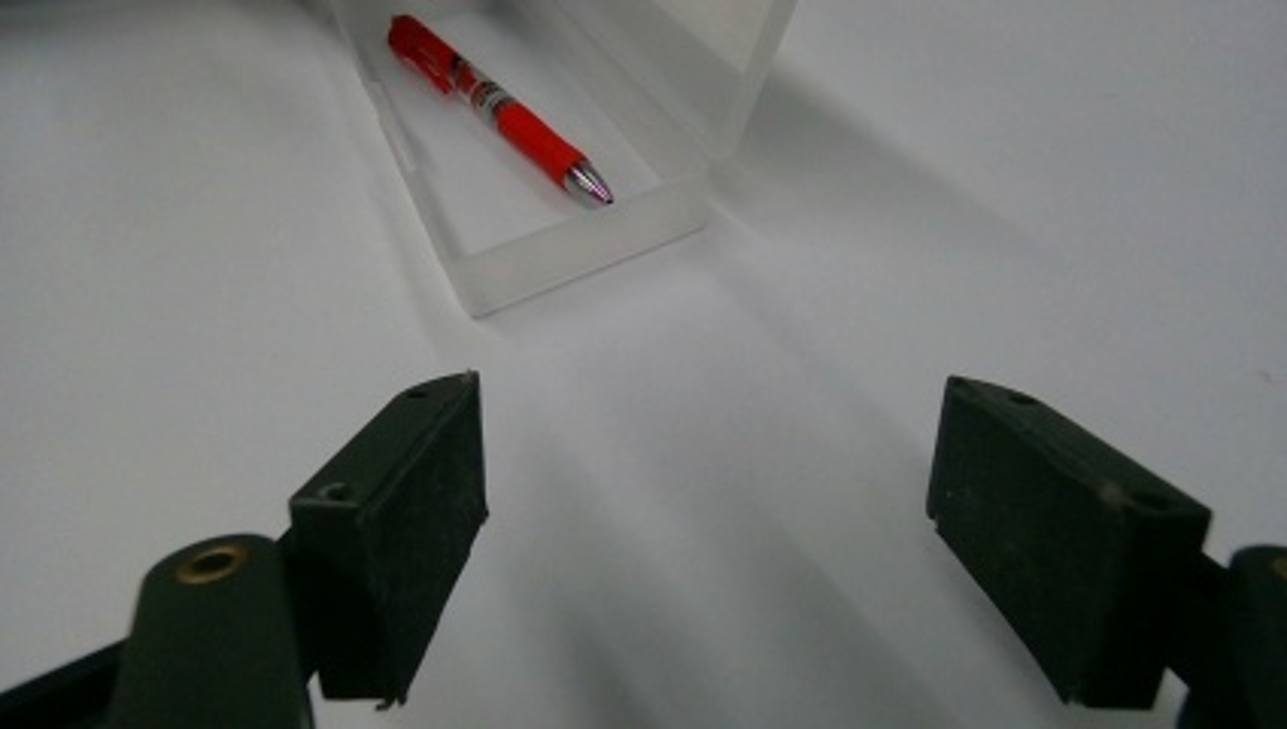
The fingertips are 2.8 centimetres off the table.
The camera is 12.2 centimetres above the table.
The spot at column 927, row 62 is 0.0 centimetres above the table.
